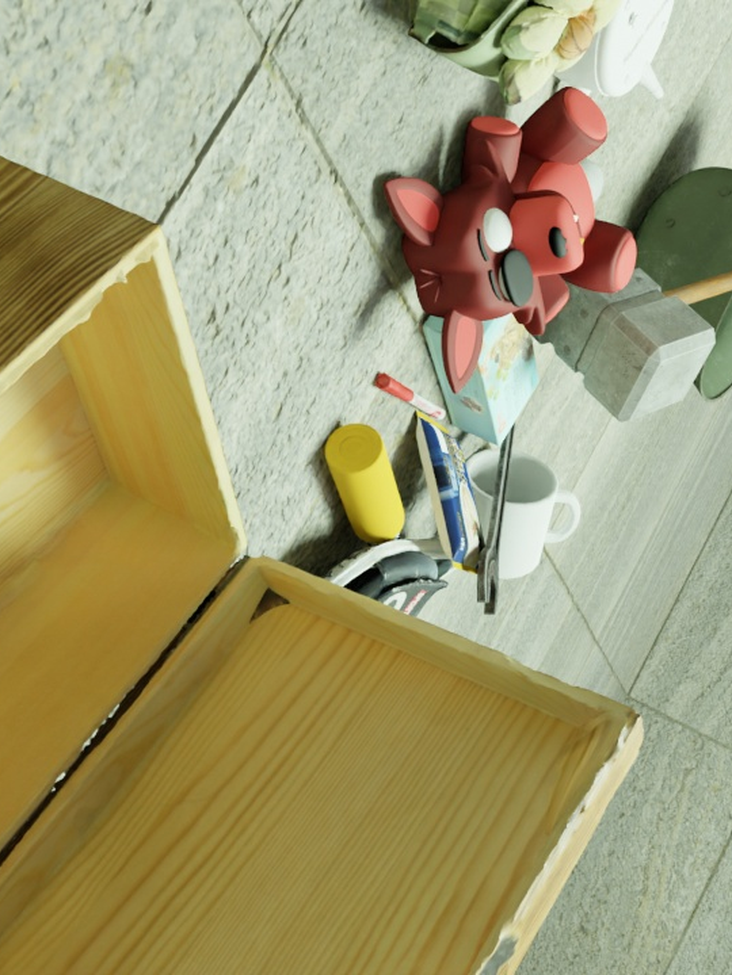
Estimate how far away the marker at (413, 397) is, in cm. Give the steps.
Edges: (374, 376), (444, 419)
True span across the view ≈ 6.5 cm
Apparent span = √((444 − 374)² + (419 − 376)²) = 82 px
Focal length ≈ 1240 px
Depth = focal length × true span ÷ apparent span = 1240 × 6.5 ÷ 82 = 98.3 cm
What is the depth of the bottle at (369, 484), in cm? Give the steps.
Edges: (344, 424), (384, 542)
True span across the view ≈ 9.5 cm
Apparent span = √((384 − 344)² + (542 − 424)²) = 125 px
Depth = focal length × true span ÷ apparent span = 1240 × 9.5 ÷ 125 = 94.2 cm
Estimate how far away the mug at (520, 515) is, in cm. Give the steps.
Edges: (489, 449), (527, 575)
True span across the view ≈ 12.7 cm
Apparent span = √((527 − 489)² + (575 − 449)²) = 132 px
Depth = focal length × true span ÷ apparent span = 1240 × 12.7 ÷ 132 = 119.3 cm
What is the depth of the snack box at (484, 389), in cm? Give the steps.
Edges: (495, 318), (494, 445)
True span across the view ≈ 10.5 cm
Apparent span = √((495 − 494)² + (445 − 318)²) = 127 px
Depth = focal length × true span ÷ apparent span = 1240 × 10.5 ÷ 127 = 102.5 cm
